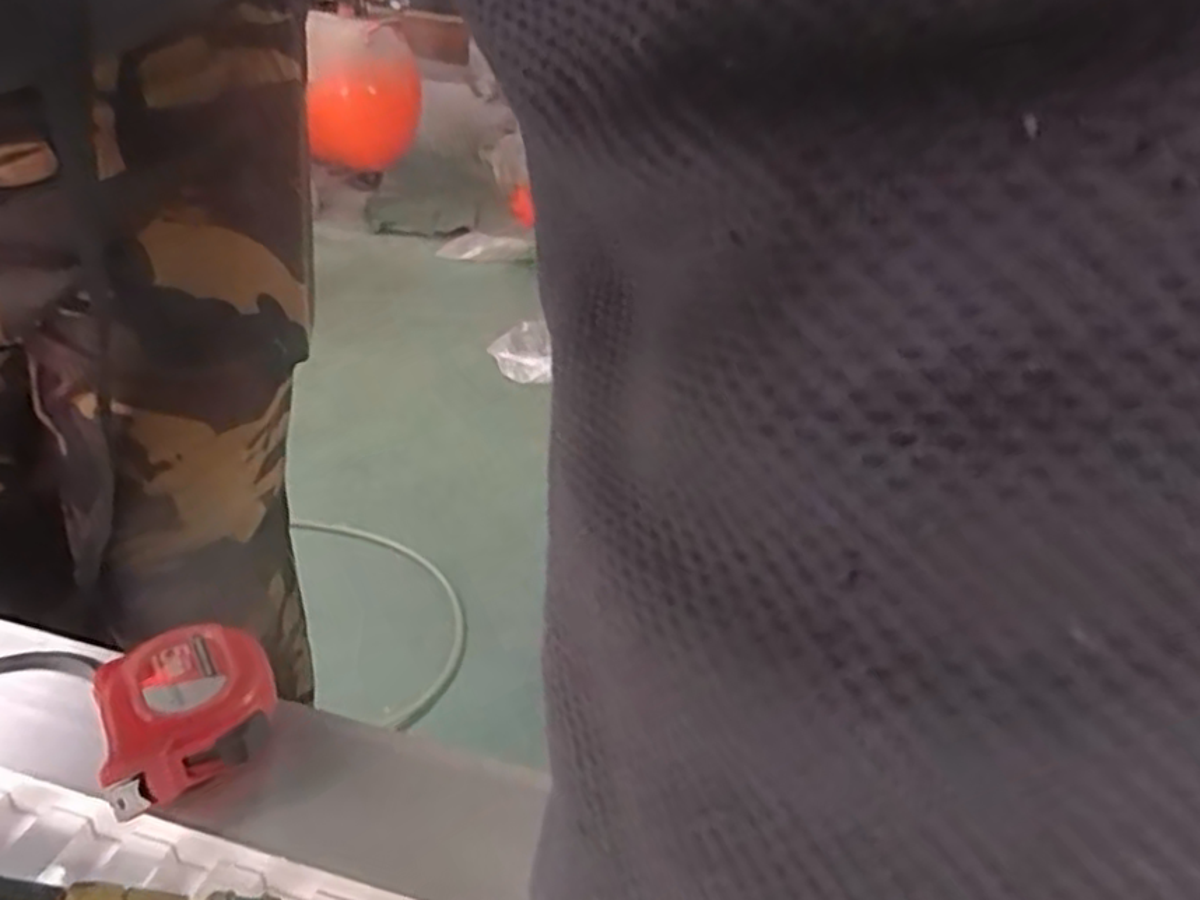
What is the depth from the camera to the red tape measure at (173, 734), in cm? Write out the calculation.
Edges: (98, 774), (274, 681)
Physical span parallel to the image plane ~ 8.4 cm
Span in pixels = sqrt((274 - 98)**2 + (774 - 681)**2) = 199 px
Focal length ~ 840 px
Distance from the camera = focal length * physical span / span in pixels = 840 * 8.4 / 199 = 35.5 cm
